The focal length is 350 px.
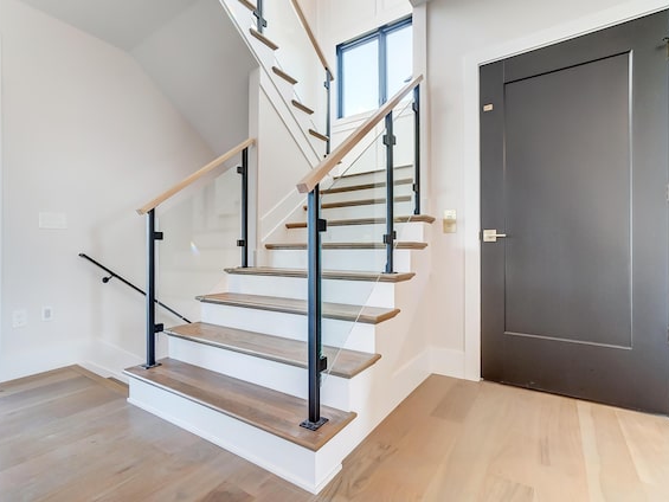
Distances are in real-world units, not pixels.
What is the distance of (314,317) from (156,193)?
8.80 feet

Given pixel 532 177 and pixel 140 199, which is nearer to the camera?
pixel 532 177

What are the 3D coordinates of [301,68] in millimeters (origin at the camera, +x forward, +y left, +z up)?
(3460, 331, 1821)

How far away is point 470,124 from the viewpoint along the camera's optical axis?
8.01 feet

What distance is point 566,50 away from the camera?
2.12m

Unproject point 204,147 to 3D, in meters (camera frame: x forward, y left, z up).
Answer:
(3.78, 1.42, 1.13)

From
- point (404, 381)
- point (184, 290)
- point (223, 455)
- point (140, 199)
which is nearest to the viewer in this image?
point (223, 455)

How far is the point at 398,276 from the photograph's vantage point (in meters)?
2.00

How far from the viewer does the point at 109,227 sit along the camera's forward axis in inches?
119

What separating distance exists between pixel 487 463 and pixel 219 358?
144 centimetres

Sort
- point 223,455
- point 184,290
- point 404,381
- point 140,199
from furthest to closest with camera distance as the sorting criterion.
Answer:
1. point 140,199
2. point 184,290
3. point 404,381
4. point 223,455

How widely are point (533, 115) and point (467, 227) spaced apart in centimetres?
81

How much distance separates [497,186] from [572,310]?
2.95 feet

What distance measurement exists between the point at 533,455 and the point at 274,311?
1439 mm

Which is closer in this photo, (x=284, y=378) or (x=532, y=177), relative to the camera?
(x=284, y=378)

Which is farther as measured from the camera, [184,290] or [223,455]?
[184,290]

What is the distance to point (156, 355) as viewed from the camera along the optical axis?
2.30 meters

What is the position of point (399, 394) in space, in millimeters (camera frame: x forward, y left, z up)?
(2049, -383, -849)

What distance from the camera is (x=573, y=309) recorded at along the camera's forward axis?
2.12 m

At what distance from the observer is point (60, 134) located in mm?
2716

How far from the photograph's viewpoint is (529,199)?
7.37 feet

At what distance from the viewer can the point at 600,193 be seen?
2.05m

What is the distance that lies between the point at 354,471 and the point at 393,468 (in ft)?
0.54
